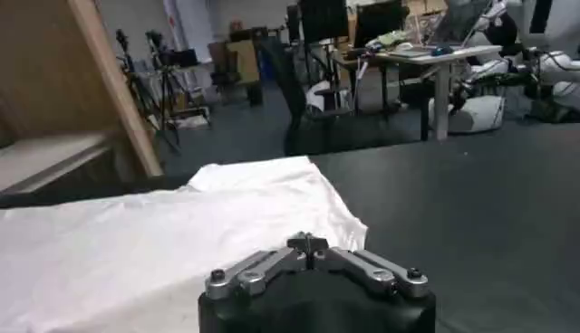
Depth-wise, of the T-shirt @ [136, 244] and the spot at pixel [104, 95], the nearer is the T-shirt @ [136, 244].
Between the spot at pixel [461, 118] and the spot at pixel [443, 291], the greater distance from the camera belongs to the spot at pixel [461, 118].
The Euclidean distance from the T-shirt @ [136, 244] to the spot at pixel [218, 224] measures 9.8 cm.
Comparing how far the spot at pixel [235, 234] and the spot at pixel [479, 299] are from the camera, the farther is the spot at pixel [235, 234].
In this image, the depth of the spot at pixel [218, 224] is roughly 35.9 cm.
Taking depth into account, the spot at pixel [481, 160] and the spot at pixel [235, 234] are 33.5 cm apart.
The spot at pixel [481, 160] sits 39.3 cm from the camera.
